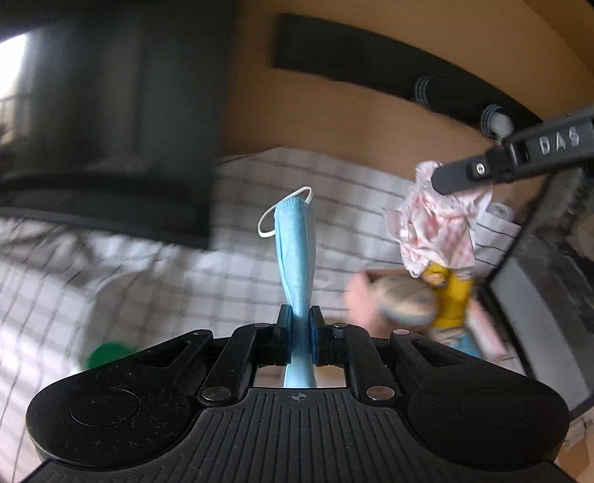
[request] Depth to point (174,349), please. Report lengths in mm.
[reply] around 78 millimeters
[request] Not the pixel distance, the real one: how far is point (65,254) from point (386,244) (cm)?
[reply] around 55.4 centimeters
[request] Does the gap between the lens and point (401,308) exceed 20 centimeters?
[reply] yes
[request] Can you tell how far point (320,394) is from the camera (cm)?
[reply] around 6.1 centimeters
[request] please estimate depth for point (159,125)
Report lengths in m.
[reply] around 0.261 meters
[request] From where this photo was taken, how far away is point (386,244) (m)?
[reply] around 0.470 meters
